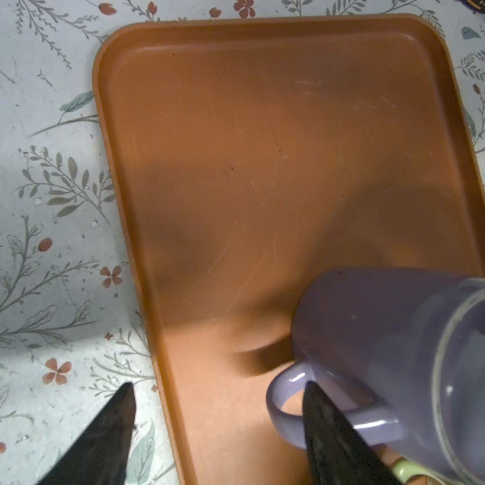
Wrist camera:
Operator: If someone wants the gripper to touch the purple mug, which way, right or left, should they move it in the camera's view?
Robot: Right.
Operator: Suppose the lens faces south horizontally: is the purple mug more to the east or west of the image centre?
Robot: West.
